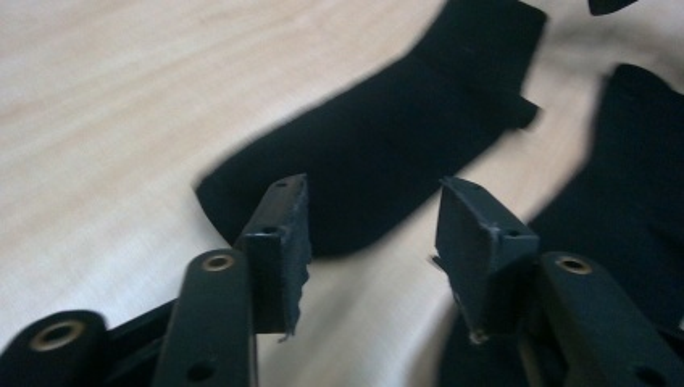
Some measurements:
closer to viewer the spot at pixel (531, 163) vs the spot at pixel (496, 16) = The spot at pixel (531, 163)
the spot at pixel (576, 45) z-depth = 26.3 centimeters
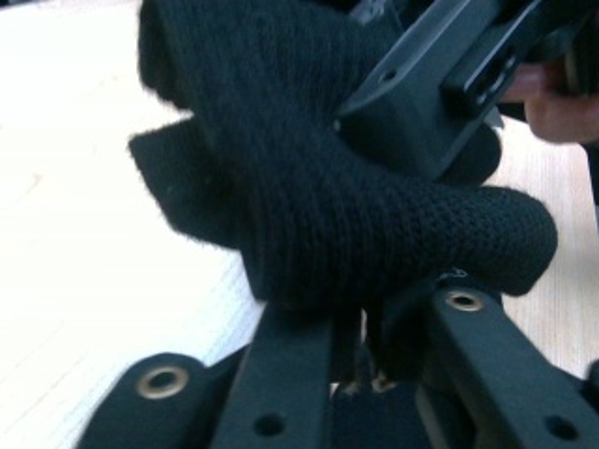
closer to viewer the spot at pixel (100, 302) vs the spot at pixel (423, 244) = The spot at pixel (423, 244)
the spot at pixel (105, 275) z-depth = 21.3 centimeters
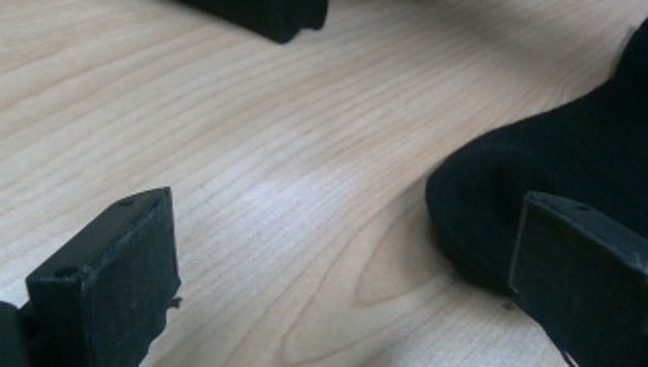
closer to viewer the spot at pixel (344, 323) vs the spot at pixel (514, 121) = The spot at pixel (344, 323)
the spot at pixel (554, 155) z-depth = 18.3 centimeters
